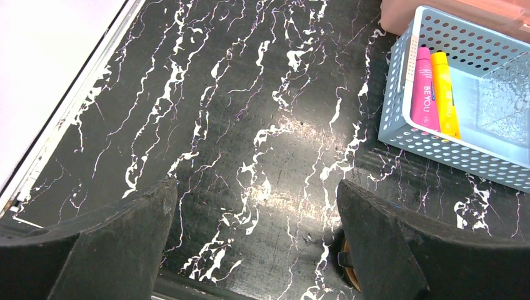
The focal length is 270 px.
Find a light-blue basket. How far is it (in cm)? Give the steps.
Location: (488, 56)
Edge pixels: (444, 164), (492, 30)
Apparent size = sqrt((492 - 444)^2 + (164 - 30)^2) = 142 px
True size: about 21.8 cm
Depth = focal length * true size / apparent size = 270 * 21.8 / 142 = 41.5 cm
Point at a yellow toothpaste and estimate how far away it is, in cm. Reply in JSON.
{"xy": [442, 94], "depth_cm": 43.1}
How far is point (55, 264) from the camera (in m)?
0.061
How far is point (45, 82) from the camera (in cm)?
36.8
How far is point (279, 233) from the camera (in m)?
0.358
